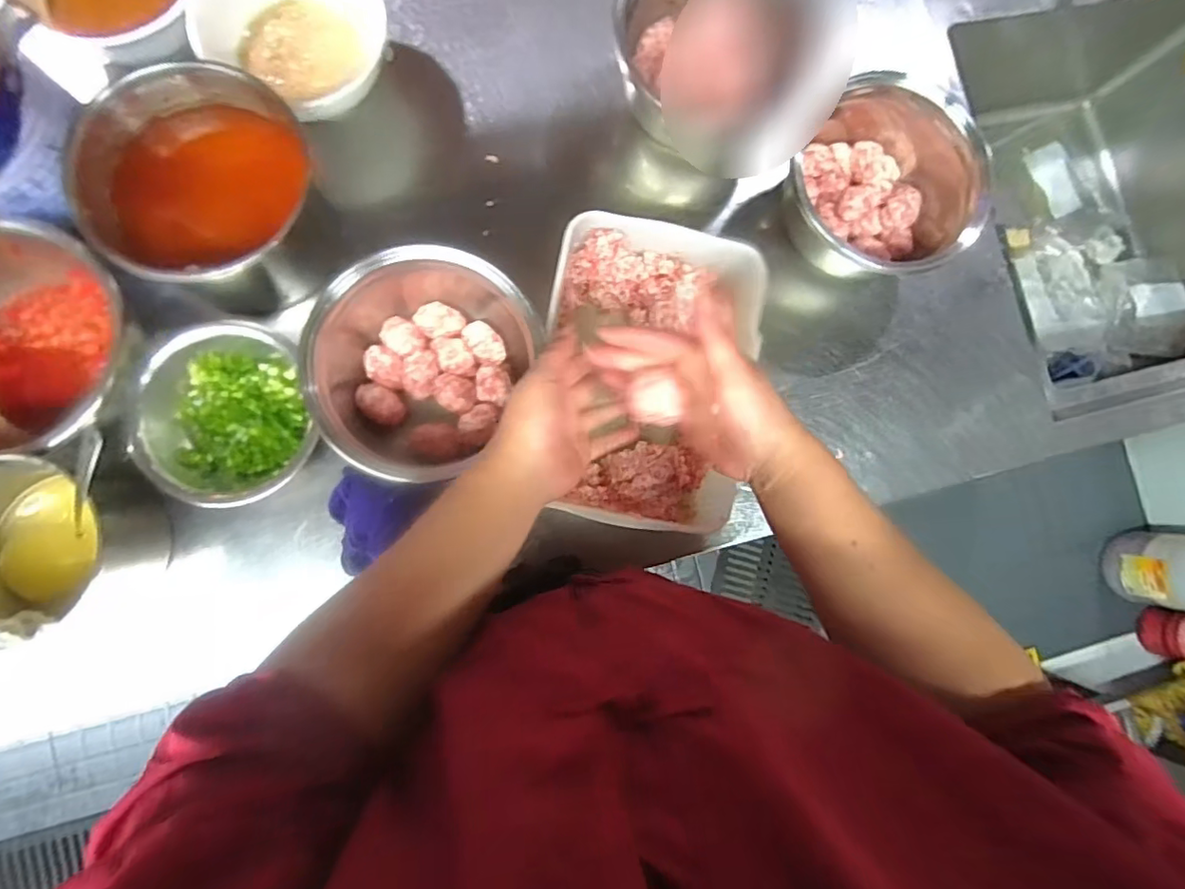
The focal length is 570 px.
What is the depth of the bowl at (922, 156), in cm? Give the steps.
Endpoints: (782, 190), (989, 190)
Physical size ≈ 22.8 cm
Size in pixels = 989 − 782 = 207 px
Depth = focal length × physical size ÷ size in pixels = 570 × 22.8 ÷ 207 = 62.8 cm
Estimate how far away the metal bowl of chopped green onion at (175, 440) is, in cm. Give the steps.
Endpoints: (126, 431), (317, 431)
Physical size ≈ 18.7 cm
Size in pixels = 317 − 126 = 191 px
Depth = focal length × physical size ÷ size in pixels = 570 × 18.7 ÷ 191 = 55.8 cm
